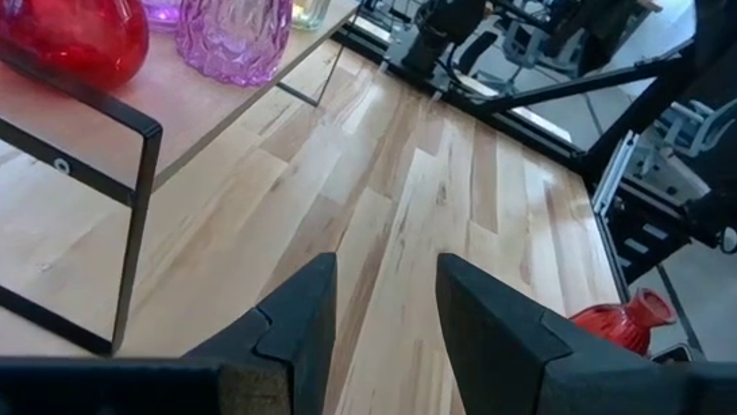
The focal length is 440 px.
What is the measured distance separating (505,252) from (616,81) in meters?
0.387

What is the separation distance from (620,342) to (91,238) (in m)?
0.455

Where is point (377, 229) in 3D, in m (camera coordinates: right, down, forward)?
(0.009, 0.023, 0.464)

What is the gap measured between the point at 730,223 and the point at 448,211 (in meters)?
0.618

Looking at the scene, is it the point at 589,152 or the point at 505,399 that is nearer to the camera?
the point at 505,399

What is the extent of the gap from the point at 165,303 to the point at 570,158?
73.0 centimetres

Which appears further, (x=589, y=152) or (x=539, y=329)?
(x=589, y=152)

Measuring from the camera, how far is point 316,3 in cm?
37.3

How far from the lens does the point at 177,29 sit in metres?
0.271

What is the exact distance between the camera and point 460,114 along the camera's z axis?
777mm

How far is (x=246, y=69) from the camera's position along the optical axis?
26.9 cm

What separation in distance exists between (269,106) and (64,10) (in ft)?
1.151

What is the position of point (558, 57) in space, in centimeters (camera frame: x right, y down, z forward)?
(124.6, -98.6, 288.5)

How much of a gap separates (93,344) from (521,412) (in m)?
0.284

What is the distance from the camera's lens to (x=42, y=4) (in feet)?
0.613

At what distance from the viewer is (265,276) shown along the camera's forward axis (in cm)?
36.1

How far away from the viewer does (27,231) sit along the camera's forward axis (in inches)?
11.72

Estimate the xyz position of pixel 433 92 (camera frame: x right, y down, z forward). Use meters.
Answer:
(0.115, -0.202, 0.770)

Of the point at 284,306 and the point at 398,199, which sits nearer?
the point at 284,306

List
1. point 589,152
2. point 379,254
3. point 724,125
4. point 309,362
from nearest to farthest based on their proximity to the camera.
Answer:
point 309,362 → point 379,254 → point 589,152 → point 724,125

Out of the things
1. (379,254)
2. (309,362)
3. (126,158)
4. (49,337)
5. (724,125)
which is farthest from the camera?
(724,125)

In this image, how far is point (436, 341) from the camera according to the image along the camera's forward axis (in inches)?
15.45

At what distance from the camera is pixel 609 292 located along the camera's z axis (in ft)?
1.886
